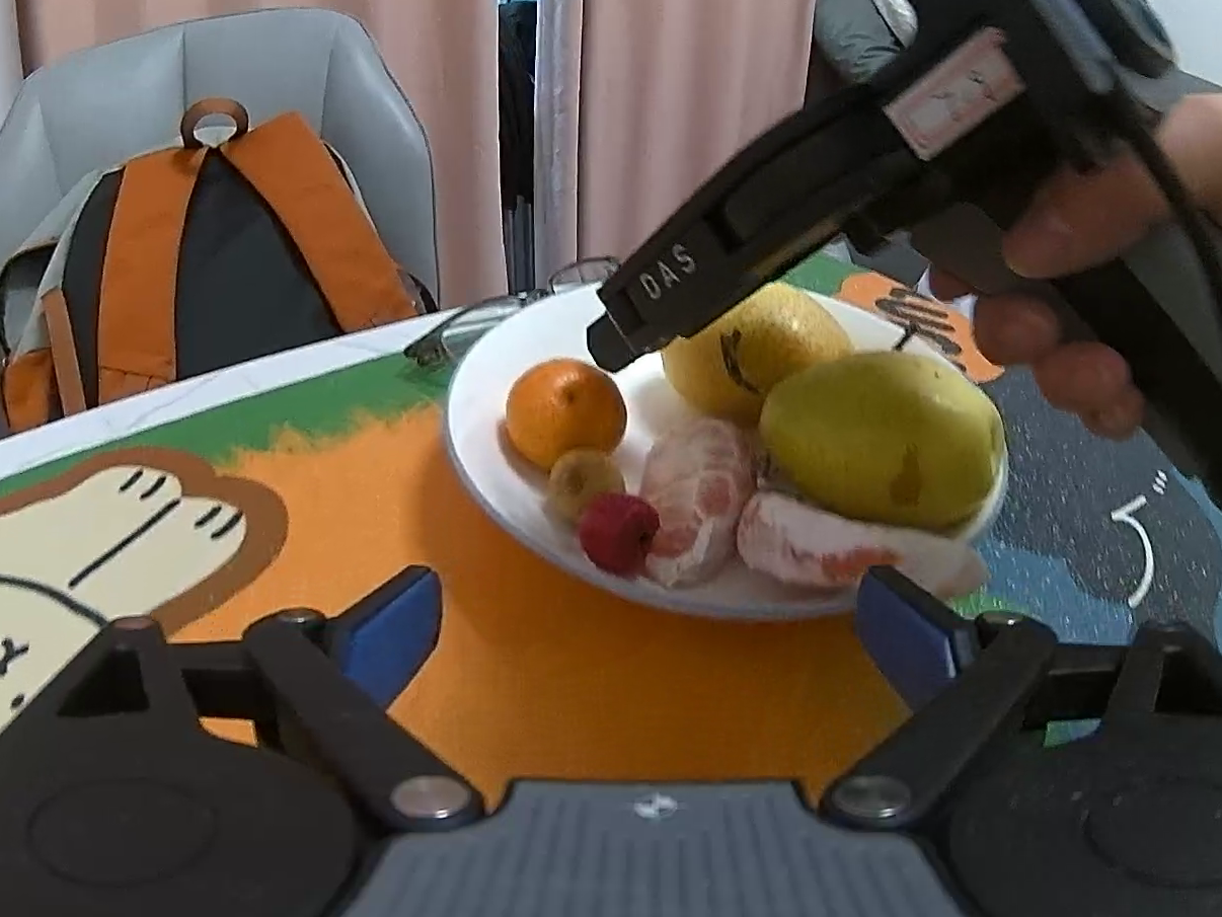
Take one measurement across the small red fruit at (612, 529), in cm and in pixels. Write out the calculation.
Physical size ≈ 2.3 cm
Endpoints: (581, 515), (650, 547)
Size in the image = √((650 − 581)² + (547 − 515)²) = 76 px
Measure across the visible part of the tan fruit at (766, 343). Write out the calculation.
Physical size ≈ 6.3 cm
Endpoints: (688, 401), (820, 303)
Size in the image = √((820 − 688)² + (401 − 303)²) = 164 px
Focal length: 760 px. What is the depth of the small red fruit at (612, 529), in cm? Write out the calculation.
Distance from the camera = focal length × physical size / size in the image = 760 × 2.3 / 76 = 23.0 cm
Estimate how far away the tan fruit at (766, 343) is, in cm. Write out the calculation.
Distance from the camera = focal length × physical size / size in the image = 760 × 6.3 / 164 = 29.2 cm
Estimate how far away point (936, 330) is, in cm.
41.8
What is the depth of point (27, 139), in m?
0.482
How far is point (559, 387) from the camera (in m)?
0.263
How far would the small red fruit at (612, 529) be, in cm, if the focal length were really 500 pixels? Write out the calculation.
Distance from the camera = focal length × physical size / size in the image = 500 × 2.3 / 76 = 15.1 cm
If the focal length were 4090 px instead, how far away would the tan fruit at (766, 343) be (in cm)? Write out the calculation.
Distance from the camera = focal length × physical size / size in the image = 4090 × 6.3 / 164 = 157.1 cm
